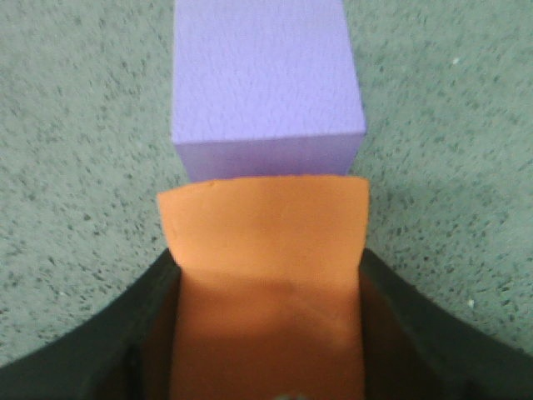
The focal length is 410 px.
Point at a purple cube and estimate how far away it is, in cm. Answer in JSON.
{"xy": [267, 97], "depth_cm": 13.0}
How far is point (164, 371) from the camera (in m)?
0.09
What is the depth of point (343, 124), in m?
0.13
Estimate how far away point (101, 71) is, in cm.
20.8
